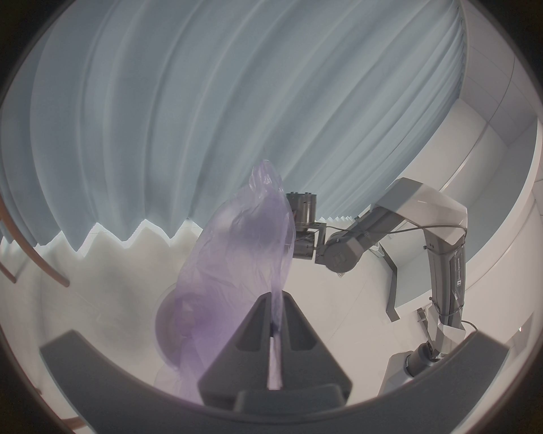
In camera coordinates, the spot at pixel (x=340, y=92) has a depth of 36.3 centimetres.
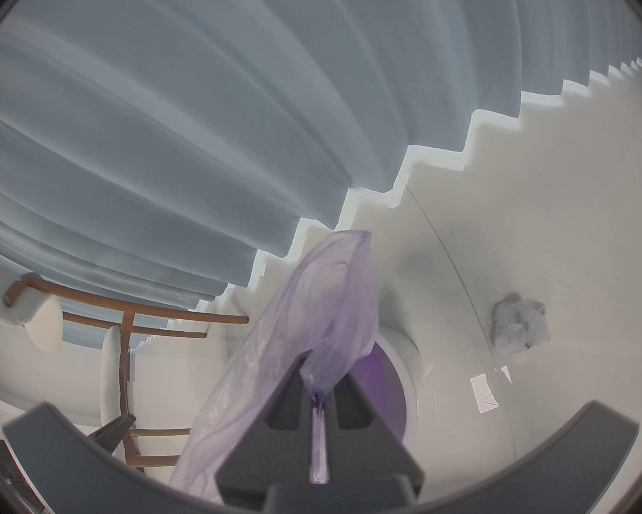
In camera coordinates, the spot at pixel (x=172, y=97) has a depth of 18.1 centimetres.
